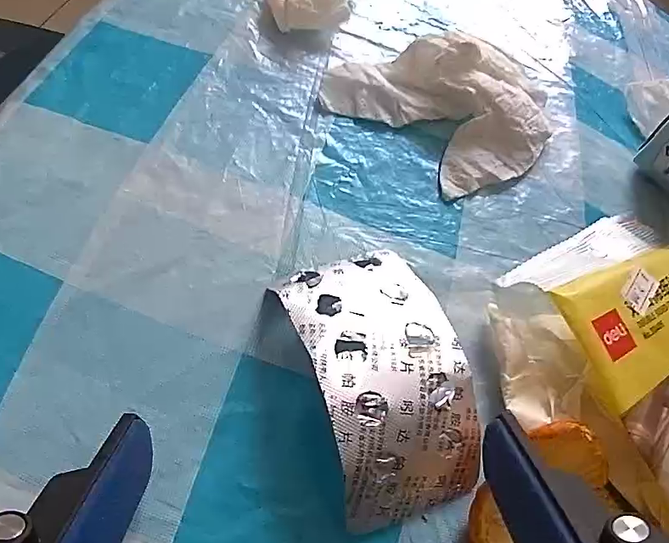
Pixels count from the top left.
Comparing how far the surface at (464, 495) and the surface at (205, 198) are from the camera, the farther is the surface at (205, 198).
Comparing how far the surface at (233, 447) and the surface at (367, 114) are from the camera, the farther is the surface at (367, 114).
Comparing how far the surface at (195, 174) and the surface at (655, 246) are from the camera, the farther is the surface at (655, 246).
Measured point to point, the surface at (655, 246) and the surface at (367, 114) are 141 millimetres apart.
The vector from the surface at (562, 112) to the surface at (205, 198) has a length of 181 millimetres.
